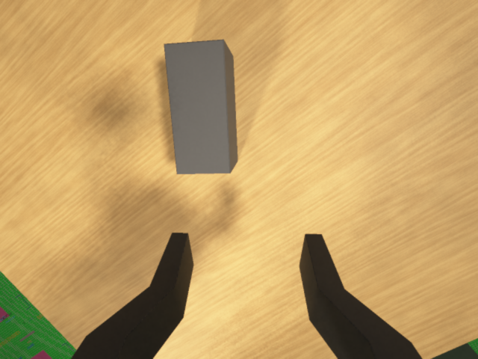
Compute the depth of the point at (372, 297) in camera coordinates.
[1] 0.32 m [2] 0.22 m [3] 0.10 m [4] 0.15 m
2
State whether the block seen at (202, 106) appears left or right of the gripper.
[1] left [2] right
1
Distance the end effector must still advance to draw level with the point at (122, 126)?
[1] 0.11 m [2] 0.05 m
1
How far is the point at (258, 118) from where the fingertips are?
[1] 0.11 m [2] 0.19 m
1
Teleop check — nudging the hand 0.032 m forward, would it still be short of the block seen at (202, 106)?
[1] No [2] Yes
2
What's the sideways correction so the jaws line up with the point at (372, 297)?
[1] right 0.10 m [2] left 0.10 m
1
Left or right: which way must the jaws travel to line up with the point at (122, 126)?
[1] left [2] right
1
